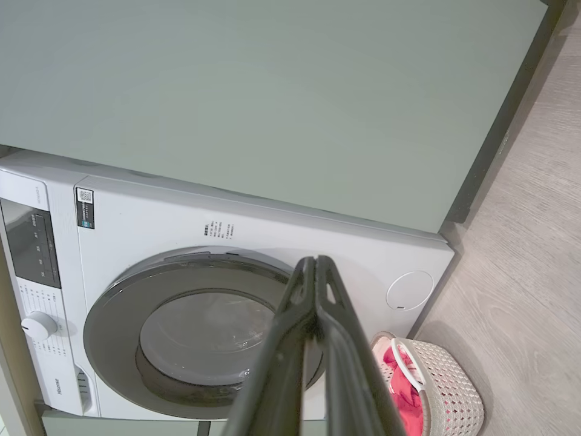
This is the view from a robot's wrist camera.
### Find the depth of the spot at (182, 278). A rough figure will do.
Around 55 cm

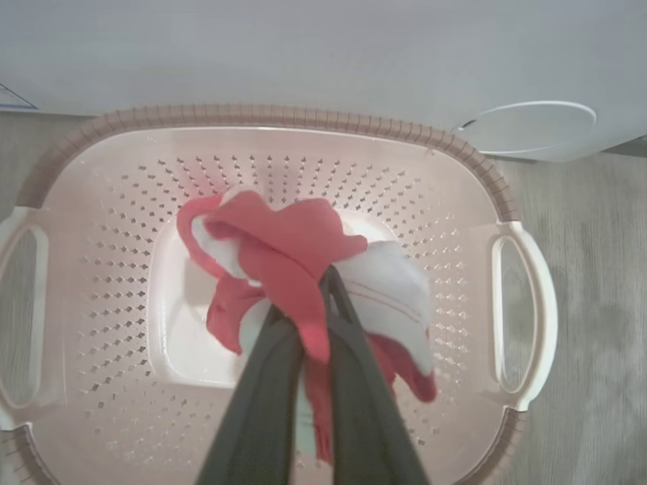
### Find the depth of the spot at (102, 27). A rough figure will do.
Around 21 cm

